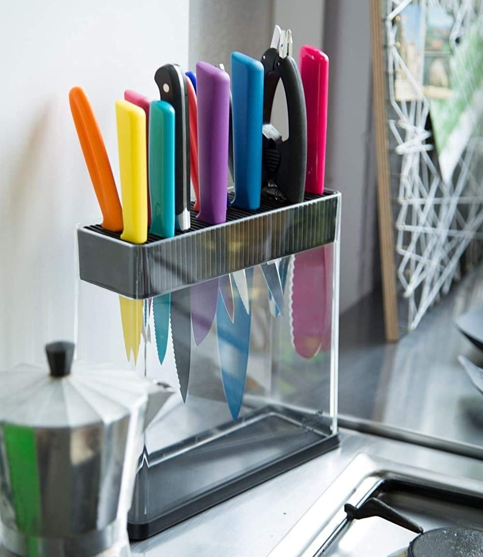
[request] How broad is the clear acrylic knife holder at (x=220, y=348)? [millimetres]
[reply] 260 mm
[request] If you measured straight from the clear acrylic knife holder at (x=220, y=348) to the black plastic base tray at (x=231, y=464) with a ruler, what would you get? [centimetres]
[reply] 11.3 cm
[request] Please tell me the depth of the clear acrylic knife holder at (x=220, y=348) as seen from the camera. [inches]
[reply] 39.7 in
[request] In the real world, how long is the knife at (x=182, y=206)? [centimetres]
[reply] 26.3 cm
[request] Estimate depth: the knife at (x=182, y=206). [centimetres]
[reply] 93.6 cm
